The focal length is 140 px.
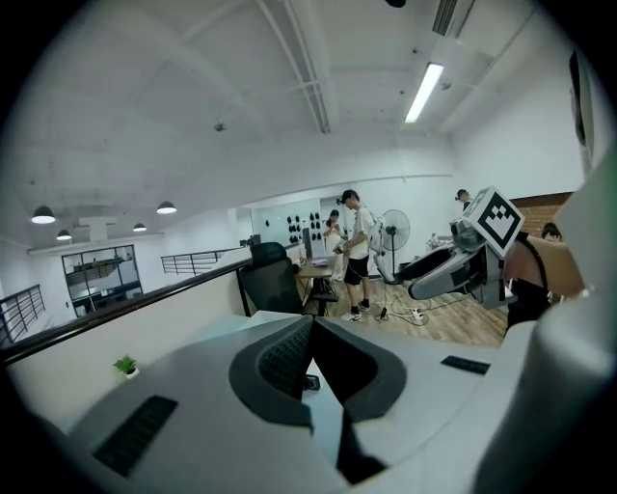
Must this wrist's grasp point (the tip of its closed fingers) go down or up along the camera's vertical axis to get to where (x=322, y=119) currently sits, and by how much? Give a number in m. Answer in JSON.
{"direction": "up", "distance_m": 2.567}

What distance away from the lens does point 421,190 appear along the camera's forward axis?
102.62 inches

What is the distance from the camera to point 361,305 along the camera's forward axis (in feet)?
6.570

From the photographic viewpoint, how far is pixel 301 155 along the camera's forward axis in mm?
3034

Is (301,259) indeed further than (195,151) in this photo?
No

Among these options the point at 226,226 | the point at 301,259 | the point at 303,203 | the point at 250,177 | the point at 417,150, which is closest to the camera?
the point at 301,259

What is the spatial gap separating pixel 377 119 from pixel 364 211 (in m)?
2.530

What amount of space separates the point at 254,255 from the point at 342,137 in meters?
3.261

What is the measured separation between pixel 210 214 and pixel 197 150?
2051 millimetres

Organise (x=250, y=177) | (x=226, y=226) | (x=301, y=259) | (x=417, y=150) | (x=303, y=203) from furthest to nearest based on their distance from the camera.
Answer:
(x=303, y=203), (x=226, y=226), (x=250, y=177), (x=417, y=150), (x=301, y=259)

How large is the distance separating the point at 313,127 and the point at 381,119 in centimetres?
152.8

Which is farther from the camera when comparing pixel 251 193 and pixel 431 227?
pixel 251 193

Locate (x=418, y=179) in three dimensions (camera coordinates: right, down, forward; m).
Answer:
(2.335, -1.426, 2.585)

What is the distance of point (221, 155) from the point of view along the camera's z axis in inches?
131.25

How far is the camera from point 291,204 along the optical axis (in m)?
5.265

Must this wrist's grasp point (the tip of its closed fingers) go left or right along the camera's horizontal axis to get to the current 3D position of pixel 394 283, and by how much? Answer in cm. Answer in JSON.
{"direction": "right", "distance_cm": 167.2}

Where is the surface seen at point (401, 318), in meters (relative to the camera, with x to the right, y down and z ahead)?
(1.199, 0.981, 1.637)

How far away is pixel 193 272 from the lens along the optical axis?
465.6 centimetres

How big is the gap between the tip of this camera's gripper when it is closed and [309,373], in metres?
0.363

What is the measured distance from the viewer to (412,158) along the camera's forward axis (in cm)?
253.5

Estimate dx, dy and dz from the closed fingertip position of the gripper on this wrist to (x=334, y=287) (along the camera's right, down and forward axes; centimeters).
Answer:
(45.8, 80.8, 280.6)

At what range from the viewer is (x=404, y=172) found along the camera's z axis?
2.628 metres

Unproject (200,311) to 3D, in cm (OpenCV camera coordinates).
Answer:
(-63.1, 37.3, 66.4)

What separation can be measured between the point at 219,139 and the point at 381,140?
146.28 inches

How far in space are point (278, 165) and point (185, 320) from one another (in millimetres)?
3478

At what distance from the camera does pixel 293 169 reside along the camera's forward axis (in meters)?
3.120
